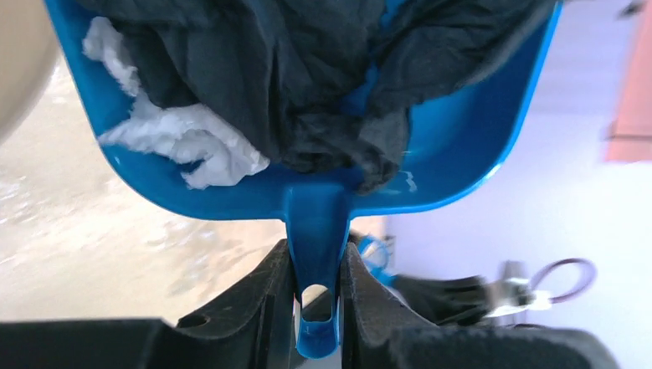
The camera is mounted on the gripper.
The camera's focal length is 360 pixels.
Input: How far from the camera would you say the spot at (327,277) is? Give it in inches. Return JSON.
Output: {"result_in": 4.8}
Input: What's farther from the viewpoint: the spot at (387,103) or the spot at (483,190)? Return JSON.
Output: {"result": "spot at (483,190)"}
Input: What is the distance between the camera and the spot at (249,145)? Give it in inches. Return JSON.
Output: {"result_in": 4.7}
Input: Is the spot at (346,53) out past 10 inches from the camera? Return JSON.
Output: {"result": false}
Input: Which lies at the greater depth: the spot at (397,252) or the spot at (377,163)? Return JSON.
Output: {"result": "spot at (397,252)"}
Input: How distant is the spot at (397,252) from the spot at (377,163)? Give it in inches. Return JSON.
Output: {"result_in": 36.5}
